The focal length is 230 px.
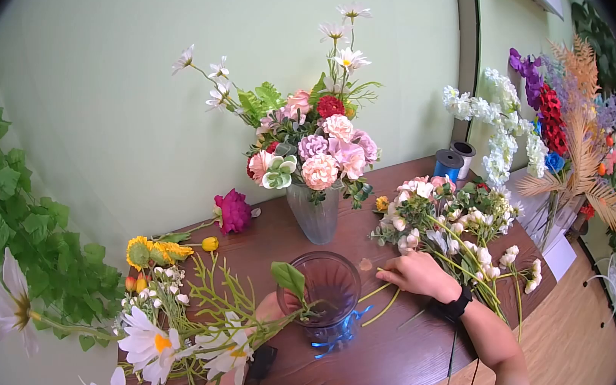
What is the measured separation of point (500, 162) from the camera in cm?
49.9

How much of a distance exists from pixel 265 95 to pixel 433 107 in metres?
0.561

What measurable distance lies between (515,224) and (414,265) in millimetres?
415

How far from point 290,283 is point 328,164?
144mm

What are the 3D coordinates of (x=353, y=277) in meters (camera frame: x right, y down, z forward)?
(0.055, 0.101, 0.263)

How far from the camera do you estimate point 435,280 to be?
0.341 meters

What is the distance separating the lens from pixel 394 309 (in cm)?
39.0

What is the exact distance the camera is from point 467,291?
30.5cm

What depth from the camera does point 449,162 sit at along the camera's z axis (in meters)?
0.555

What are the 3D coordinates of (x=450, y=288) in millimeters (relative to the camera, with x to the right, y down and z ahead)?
(247, 159, 321)

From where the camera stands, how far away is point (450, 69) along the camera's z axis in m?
0.560

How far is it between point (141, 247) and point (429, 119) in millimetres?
963

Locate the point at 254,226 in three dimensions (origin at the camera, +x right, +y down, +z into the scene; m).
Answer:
(-0.149, 0.093, 0.633)

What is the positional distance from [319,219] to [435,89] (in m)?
0.553

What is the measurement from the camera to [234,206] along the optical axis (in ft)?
1.967

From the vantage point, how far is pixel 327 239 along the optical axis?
518 mm

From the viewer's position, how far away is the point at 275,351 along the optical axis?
35.0 centimetres
